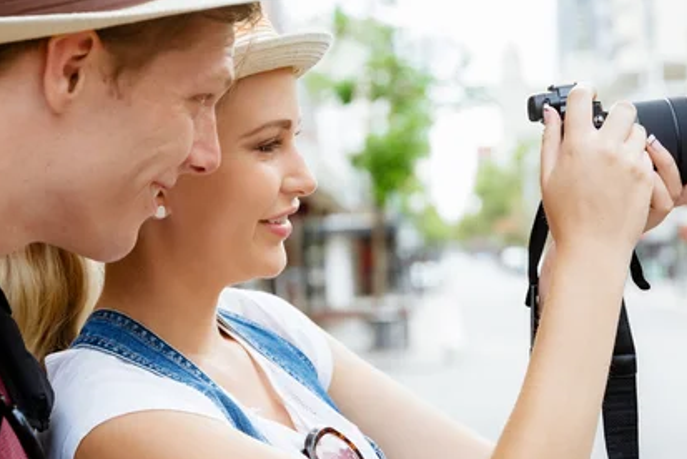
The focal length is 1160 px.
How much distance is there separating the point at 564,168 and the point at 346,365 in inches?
27.3

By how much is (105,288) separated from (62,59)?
658 millimetres

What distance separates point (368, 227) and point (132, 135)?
33.9 meters

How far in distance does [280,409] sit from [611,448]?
0.50 m

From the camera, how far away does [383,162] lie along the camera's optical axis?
21.8m

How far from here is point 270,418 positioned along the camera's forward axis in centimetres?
175

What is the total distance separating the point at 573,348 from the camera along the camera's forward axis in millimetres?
1379

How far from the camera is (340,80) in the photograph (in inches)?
766

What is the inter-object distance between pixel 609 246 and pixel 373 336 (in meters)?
16.0

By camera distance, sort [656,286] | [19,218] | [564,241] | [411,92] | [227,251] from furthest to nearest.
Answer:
[656,286]
[411,92]
[227,251]
[564,241]
[19,218]

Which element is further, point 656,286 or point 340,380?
point 656,286

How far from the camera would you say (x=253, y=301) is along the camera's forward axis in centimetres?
208

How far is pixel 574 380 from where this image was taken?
1364 millimetres

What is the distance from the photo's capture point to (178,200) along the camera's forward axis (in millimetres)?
1742

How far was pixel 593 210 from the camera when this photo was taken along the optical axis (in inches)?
56.8

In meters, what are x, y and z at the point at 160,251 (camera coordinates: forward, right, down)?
(1.76, -0.28, 0.03)

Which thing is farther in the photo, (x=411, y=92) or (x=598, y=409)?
(x=411, y=92)

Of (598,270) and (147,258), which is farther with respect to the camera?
(147,258)

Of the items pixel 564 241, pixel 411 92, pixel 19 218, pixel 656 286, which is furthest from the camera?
pixel 656 286

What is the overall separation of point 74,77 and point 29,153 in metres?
0.09

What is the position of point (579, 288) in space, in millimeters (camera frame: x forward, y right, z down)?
(1409, 286, 72)

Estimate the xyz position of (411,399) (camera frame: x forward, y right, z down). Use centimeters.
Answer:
(199, 12, 29)

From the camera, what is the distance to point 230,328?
1.92 meters
